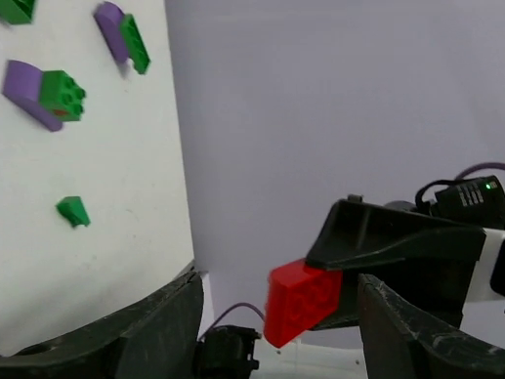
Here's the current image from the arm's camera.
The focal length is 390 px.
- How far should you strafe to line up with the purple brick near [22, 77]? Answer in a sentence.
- The horizontal offset in the image from the tool tip to the purple brick near [22, 77] is 22.3 centimeters to the left.
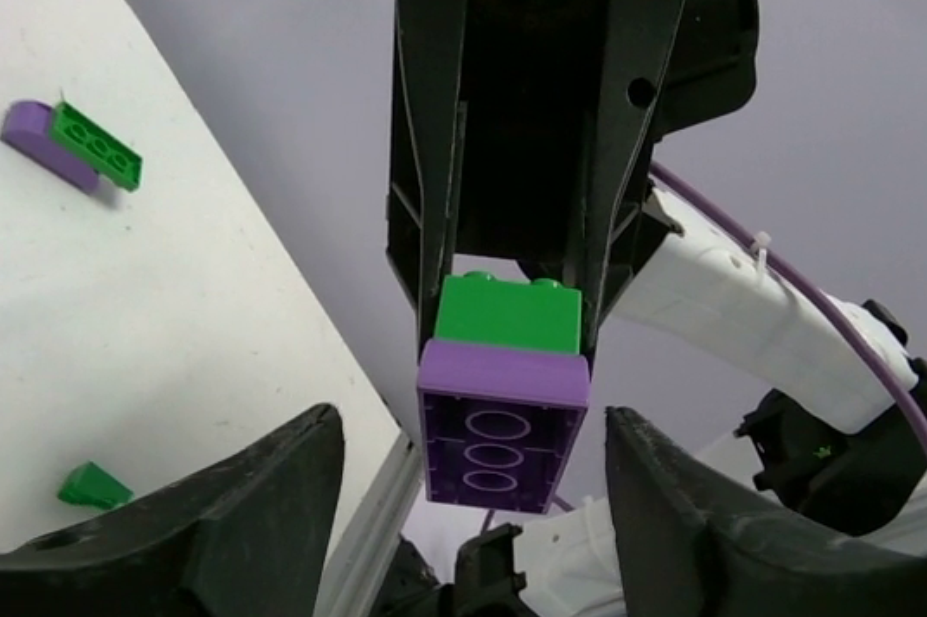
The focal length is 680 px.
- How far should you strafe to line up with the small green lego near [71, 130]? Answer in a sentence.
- The horizontal offset in the image from the tool tip to the small green lego near [71, 130] is 28.0 centimeters to the left.
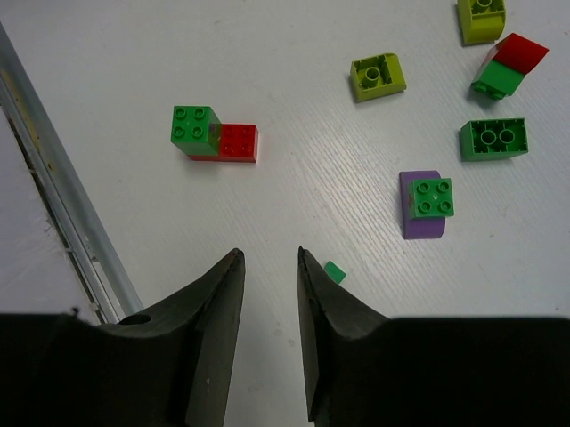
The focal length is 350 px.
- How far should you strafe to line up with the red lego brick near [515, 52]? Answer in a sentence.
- The horizontal offset in the image from the tool tip to the red lego brick near [515, 52] is 19.5 centimeters to the right.
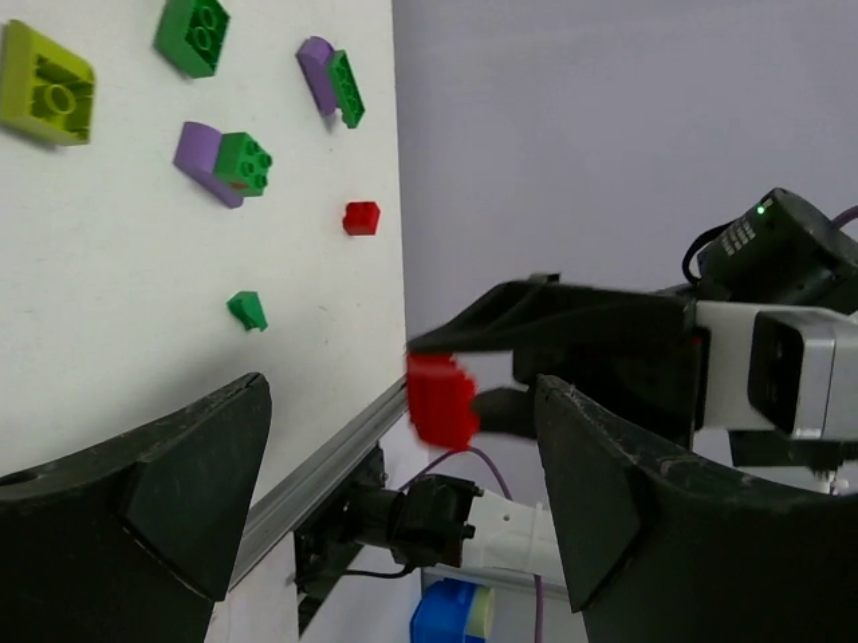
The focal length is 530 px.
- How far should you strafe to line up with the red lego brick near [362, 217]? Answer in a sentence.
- The horizontal offset in the image from the tool tip to the red lego brick near [362, 217] is 5.8 centimeters to the left.
